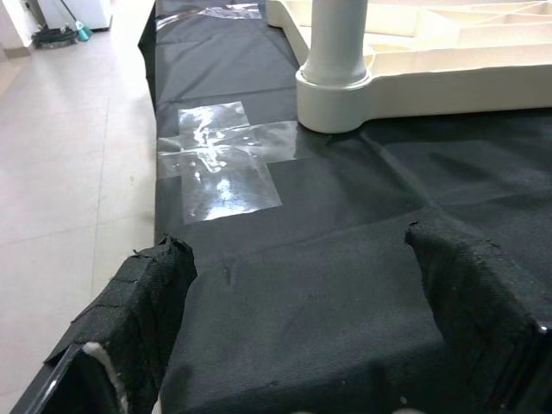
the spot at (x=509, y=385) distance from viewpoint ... 6.5 centimeters
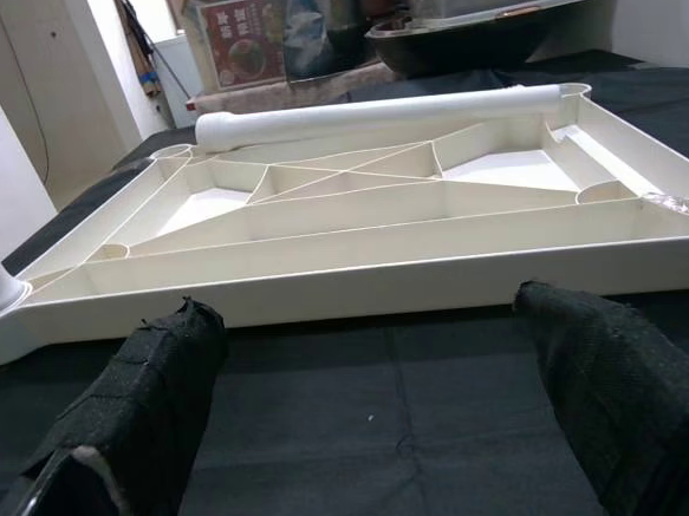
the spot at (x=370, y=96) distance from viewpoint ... 80.6 centimeters
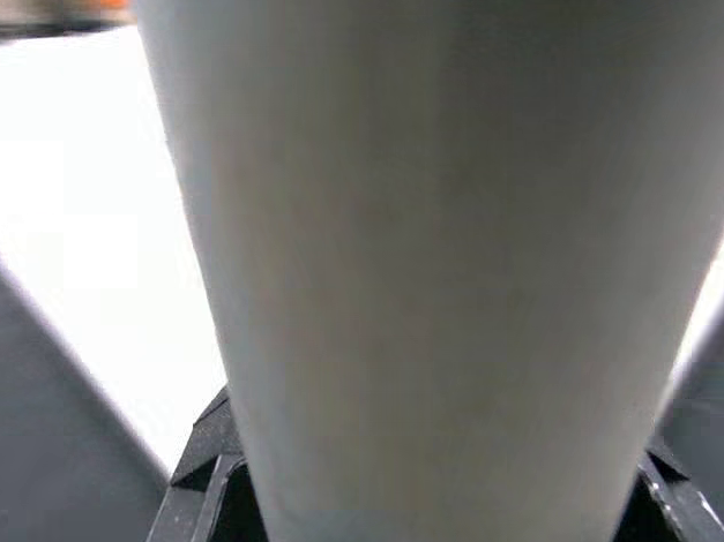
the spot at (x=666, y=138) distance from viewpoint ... 3.9 centimeters
